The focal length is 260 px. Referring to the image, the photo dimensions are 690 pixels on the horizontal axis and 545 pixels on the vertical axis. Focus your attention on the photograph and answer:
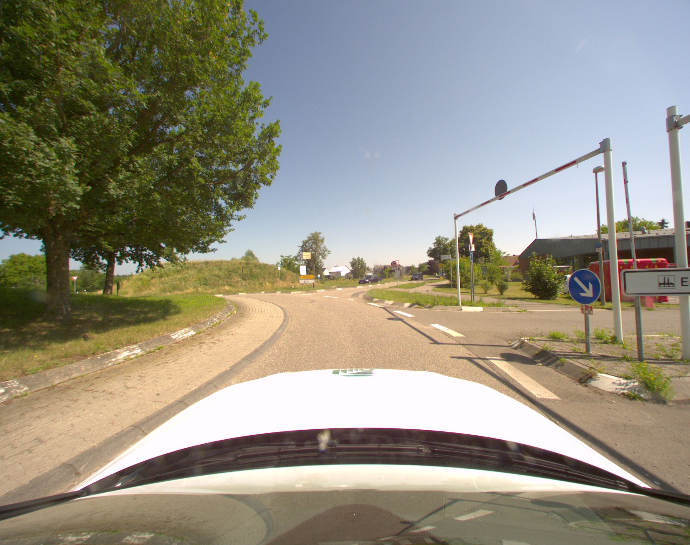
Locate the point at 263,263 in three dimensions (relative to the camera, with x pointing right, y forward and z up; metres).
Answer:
(-13.92, 41.48, 1.24)

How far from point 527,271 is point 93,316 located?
19.3 meters

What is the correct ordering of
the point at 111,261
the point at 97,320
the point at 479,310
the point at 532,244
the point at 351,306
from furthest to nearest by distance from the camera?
1. the point at 532,244
2. the point at 111,261
3. the point at 351,306
4. the point at 479,310
5. the point at 97,320

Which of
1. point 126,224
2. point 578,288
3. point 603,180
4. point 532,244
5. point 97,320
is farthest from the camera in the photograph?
point 532,244

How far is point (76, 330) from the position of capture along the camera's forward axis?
19.5 feet

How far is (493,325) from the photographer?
713 cm

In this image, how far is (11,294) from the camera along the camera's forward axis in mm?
8051

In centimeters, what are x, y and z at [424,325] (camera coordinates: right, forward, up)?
(212, 731, -153)

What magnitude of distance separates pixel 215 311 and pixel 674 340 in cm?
1159

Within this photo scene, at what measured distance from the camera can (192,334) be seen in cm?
614

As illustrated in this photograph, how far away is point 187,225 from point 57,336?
3438 mm

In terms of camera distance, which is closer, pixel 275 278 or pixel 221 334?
pixel 221 334

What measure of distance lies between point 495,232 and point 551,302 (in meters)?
45.5

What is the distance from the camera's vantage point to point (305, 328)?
290 inches

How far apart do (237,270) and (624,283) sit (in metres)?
39.3

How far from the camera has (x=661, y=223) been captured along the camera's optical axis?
217 feet

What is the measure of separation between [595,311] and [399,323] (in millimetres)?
7877

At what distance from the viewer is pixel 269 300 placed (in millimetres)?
15360

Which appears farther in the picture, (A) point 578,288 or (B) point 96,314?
(B) point 96,314

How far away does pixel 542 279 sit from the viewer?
14.4 meters

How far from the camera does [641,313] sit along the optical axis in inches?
358

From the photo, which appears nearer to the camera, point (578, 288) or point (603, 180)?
point (578, 288)

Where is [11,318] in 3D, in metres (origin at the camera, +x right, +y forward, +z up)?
(-7.73, 5.90, -1.07)
